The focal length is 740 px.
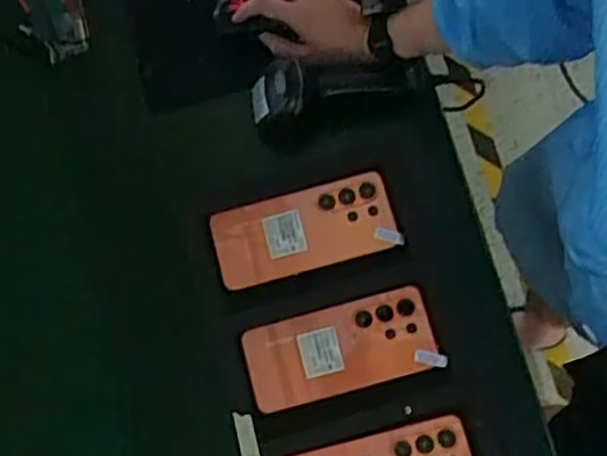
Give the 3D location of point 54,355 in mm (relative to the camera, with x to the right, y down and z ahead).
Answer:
(-214, 109, 636)

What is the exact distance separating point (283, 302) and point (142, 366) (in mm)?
136

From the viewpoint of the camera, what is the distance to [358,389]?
2.154ft

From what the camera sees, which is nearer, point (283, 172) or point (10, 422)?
point (10, 422)

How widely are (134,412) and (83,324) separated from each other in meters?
0.089

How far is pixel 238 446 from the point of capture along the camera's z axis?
641mm

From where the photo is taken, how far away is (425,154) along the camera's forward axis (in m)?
0.708

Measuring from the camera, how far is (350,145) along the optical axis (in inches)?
28.23

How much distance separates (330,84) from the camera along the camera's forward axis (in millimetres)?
726

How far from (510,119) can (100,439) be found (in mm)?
1042

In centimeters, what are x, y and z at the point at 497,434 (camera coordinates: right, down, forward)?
(17.0, 18.1, 64.8)

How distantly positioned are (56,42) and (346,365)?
17.63 inches

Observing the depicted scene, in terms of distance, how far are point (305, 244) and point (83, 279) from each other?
20.3 centimetres

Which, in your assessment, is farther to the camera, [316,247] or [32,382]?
[316,247]

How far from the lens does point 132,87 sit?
76.0cm

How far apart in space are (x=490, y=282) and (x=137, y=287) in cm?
32.3

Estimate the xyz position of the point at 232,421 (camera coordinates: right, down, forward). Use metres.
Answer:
(-0.062, 0.169, 0.648)

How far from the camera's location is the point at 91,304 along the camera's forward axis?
65.9 cm

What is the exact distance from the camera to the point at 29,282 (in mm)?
652

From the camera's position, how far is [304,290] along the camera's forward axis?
2.222 feet
